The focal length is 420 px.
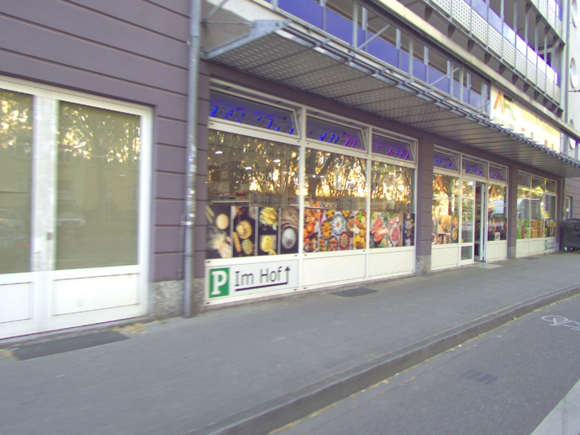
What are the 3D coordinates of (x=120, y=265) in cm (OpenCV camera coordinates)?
(-193, 53, 471)

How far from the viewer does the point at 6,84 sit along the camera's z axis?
3.83 m

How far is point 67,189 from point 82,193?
157 mm

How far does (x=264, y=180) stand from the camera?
21992 mm

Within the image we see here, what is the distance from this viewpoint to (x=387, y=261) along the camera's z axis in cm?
897

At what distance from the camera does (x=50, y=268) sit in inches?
163

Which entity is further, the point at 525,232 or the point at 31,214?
the point at 525,232

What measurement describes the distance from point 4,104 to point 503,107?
31.2 feet

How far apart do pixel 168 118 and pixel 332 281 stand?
410cm

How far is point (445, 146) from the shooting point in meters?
10.9

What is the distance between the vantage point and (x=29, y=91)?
13.1ft

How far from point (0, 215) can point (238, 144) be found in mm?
8018

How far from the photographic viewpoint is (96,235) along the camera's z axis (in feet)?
14.9

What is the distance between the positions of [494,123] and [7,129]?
344 inches

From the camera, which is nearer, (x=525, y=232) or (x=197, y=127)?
(x=197, y=127)

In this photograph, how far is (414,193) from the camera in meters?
10.0

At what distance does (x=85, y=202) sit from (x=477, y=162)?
11667mm

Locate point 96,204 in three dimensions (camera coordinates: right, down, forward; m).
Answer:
(-2.14, -0.14, 4.55)

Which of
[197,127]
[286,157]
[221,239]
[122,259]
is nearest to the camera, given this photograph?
[122,259]

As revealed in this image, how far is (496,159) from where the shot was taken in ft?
43.9

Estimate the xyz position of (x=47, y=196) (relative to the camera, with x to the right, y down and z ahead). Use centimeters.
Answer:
(-245, -21, 413)

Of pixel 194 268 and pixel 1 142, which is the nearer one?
pixel 1 142

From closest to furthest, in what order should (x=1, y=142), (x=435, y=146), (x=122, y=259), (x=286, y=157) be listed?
1. (x=1, y=142)
2. (x=122, y=259)
3. (x=435, y=146)
4. (x=286, y=157)
